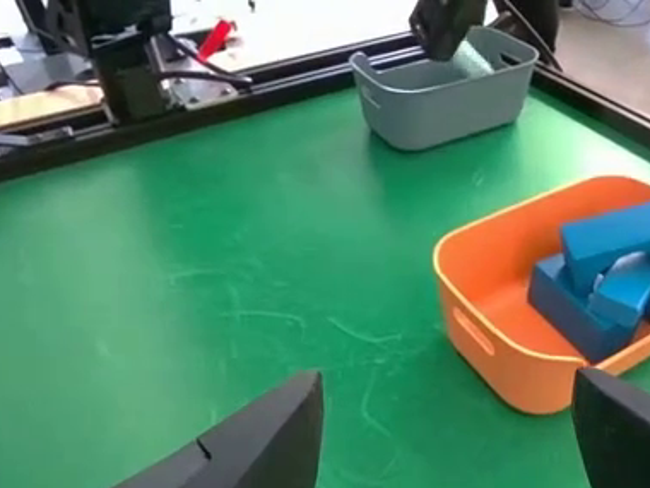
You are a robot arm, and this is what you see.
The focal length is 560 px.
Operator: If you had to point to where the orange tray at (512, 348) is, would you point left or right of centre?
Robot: Right.
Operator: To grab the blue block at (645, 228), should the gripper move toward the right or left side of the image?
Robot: Right.
